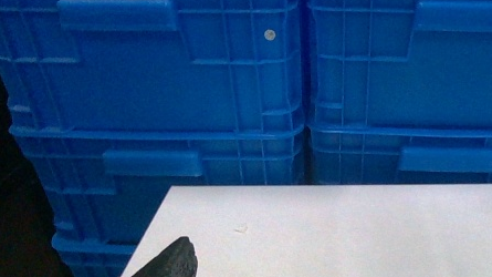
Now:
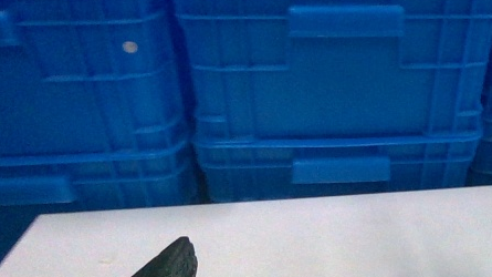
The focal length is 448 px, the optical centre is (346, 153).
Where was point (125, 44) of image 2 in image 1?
[266, 32]
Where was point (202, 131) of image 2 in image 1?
[320, 116]
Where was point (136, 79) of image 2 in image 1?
[271, 64]
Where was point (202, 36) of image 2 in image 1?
[332, 26]
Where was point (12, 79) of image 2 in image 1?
[164, 61]
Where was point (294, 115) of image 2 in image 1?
[407, 105]
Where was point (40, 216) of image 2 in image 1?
[173, 187]
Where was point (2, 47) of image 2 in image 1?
[161, 31]
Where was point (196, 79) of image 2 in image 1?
[320, 67]
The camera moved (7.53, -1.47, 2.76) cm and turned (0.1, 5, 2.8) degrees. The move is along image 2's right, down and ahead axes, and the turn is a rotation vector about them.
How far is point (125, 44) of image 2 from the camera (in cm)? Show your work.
Same point in image 1: (266, 32)
Lens distortion: small
With the camera's turn undone = (266, 32) rotated by (-0.1, -5, -2.8) degrees = (219, 35)
Disparity in x = 219 - 125 = 94 px
Pixels from centre = 219 - 346 = -127 px
Depth = (focal length · move right - pixels from centre · move ahead) / disparity = (448 · 7.53 - (-127) · 2.76) / 94 = (3373.44 - (-350.52)) / 94 = 3723.96 / 94 = 39.6 cm
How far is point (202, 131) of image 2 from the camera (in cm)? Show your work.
Same point in image 1: (320, 116)
Lens distortion: small
With the camera's turn undone = (320, 116) rotated by (-0.1, -5, -2.8) degrees = (279, 119)
Disparity in x = 279 - 202 = 77 px
Pixels from centre = 279 - 346 = -67 px
Depth = (focal length · move right - pixels from centre · move ahead) / disparity = (448 · 7.53 - (-67) · 2.76) / 77 = (3373.44 - (-184.92)) / 77 = 3558.36 / 77 = 46.2 cm
